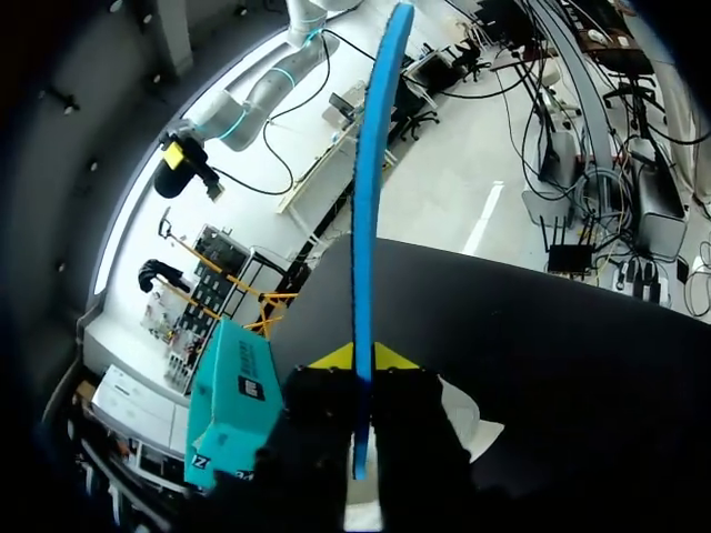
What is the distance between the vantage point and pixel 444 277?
0.31 meters

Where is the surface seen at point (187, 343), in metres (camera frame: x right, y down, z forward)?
(-2.436, 1.157, 2.476)

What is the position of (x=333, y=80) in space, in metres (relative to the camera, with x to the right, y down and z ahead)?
(-0.407, -2.766, 2.779)

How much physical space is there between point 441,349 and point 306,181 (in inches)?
99.48

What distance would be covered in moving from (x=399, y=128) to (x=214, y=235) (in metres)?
3.04

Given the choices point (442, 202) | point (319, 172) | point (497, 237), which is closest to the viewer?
point (497, 237)

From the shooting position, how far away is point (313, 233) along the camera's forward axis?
124.42 inches

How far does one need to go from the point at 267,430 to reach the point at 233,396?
8.5cm

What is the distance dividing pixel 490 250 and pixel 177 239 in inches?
100.65

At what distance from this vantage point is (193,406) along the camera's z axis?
44.8 centimetres

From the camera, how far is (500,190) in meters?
1.28

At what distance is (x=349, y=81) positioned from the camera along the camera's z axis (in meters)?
2.89

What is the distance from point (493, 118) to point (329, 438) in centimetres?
259.0

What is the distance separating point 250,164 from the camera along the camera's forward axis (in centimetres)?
257.4

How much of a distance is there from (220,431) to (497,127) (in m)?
2.51

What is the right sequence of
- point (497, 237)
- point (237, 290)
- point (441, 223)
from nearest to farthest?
point (497, 237)
point (441, 223)
point (237, 290)

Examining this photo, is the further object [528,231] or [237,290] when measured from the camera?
[237,290]

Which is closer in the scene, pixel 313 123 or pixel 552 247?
pixel 552 247

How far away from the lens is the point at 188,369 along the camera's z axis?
238.3cm

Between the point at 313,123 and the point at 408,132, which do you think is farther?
the point at 408,132

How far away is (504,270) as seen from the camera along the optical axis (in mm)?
242

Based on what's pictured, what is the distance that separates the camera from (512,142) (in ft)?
4.50

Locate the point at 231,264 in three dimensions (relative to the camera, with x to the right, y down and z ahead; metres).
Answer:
(-1.445, 0.038, 2.348)
